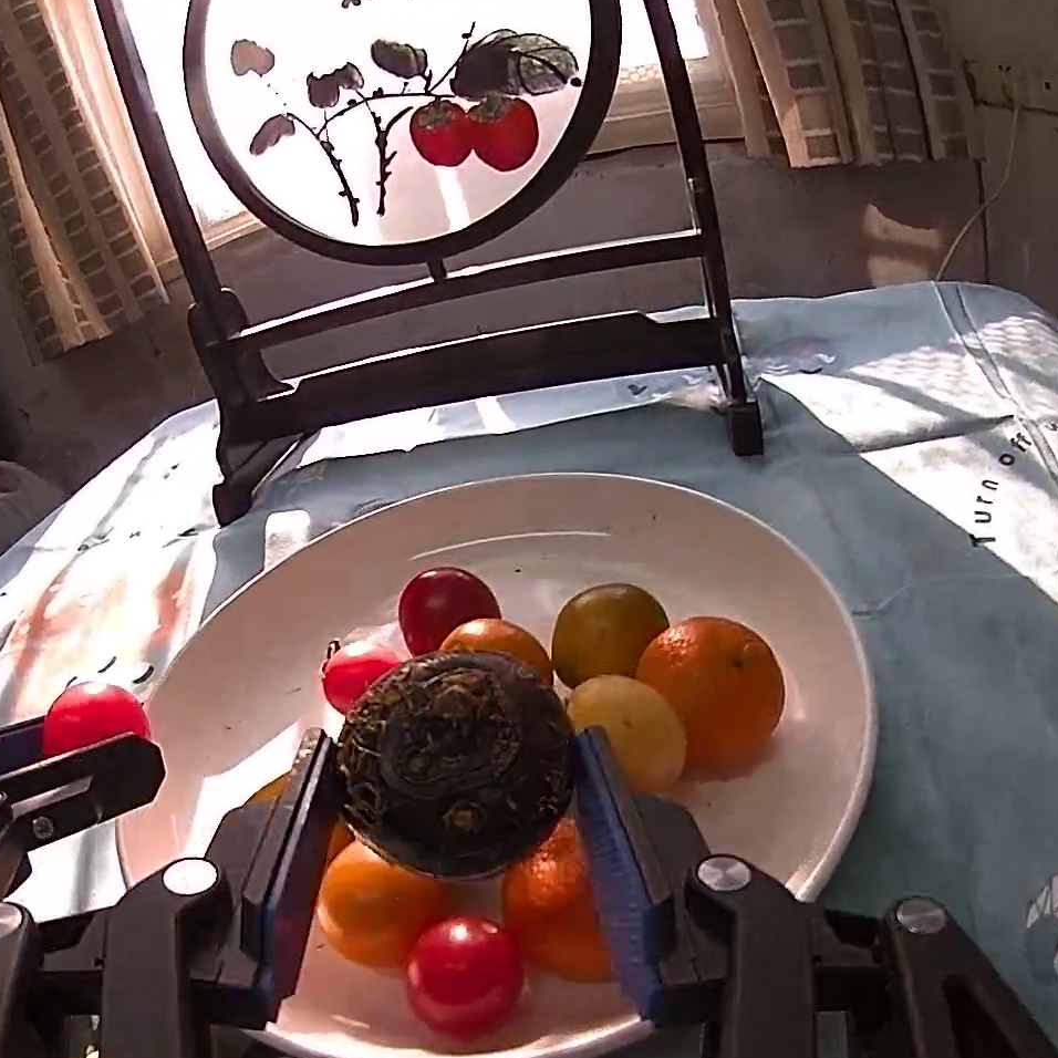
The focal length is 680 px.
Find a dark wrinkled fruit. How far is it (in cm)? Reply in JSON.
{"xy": [457, 761], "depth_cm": 10.8}
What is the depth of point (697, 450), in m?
0.368
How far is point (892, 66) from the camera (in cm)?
52.9
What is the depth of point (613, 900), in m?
0.086
